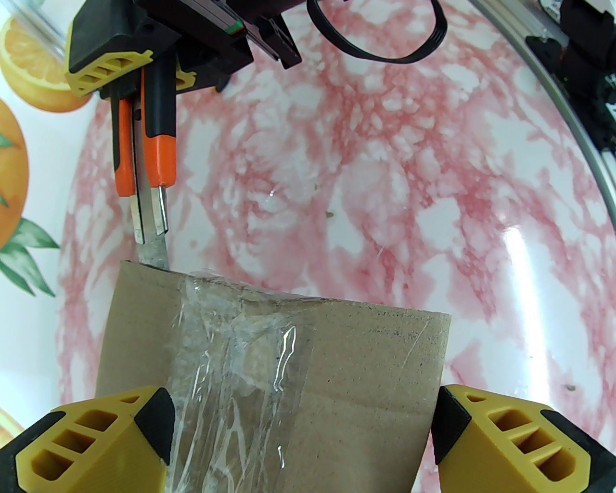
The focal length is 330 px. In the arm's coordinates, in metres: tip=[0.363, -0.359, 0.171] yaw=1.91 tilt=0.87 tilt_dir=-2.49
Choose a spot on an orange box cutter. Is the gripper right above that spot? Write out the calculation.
Orange box cutter: at (156, 159)
Going straight down, the gripper lands at: (355, 372)
Offset right in the picture ~ -0.043 m
Offset up in the picture ~ 0.081 m
Picture right, in the arm's axes = (cos(yaw), sin(yaw)) = (cos(1.91), sin(1.91)) = (-0.333, 0.943)
Picture up, in the arm's axes = (-sin(yaw), cos(yaw)) = (-0.943, -0.333)
Move = offset right * picture right + offset up * picture up = -0.043 * (-0.333, 0.943) + 0.081 * (-0.943, -0.333) = (-0.062, -0.068) m
Goal = tip + move = (0.363, -0.359) + (-0.062, -0.068) = (0.301, -0.427) m
Length of the move = sqrt((-0.062)**2 + (-0.068)**2) = 0.092 m
Lined up (within 0.02 m)? 0.092 >= 0.02, so no
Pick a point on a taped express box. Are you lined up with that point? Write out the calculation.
Taped express box: at (365, 366)
Going straight down, the gripper lands at: (355, 372)
Offset right in the picture ~ 0.025 m
Offset up in the picture ~ 0.009 m
Picture right, in the arm's axes = (cos(yaw), sin(yaw)) = (cos(1.91), sin(1.91)) = (-0.333, 0.943)
Picture up, in the arm's axes = (-sin(yaw), cos(yaw)) = (-0.943, -0.333)
Move = offset right * picture right + offset up * picture up = 0.025 * (-0.333, 0.943) + 0.009 * (-0.943, -0.333) = (-0.017, 0.021) m
Goal = tip + move = (0.363, -0.359) + (-0.017, 0.021) = (0.346, -0.338) m
Length of the move = sqrt((-0.017)**2 + 0.021**2) = 0.027 m
Lined up (within 0.02 m)? 0.027 >= 0.02, so no
